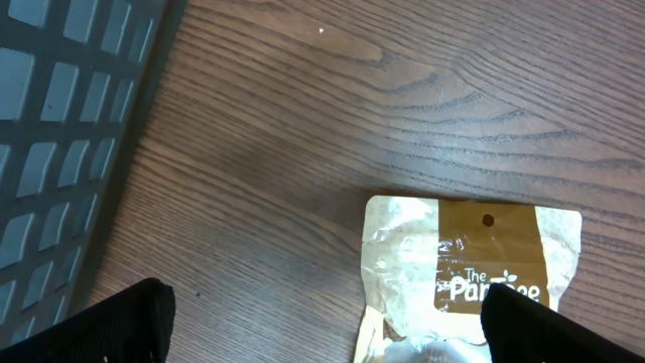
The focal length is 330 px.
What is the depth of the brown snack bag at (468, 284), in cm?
20.6
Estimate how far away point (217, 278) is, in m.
0.250
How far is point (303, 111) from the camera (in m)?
0.230
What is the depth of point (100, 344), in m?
0.070
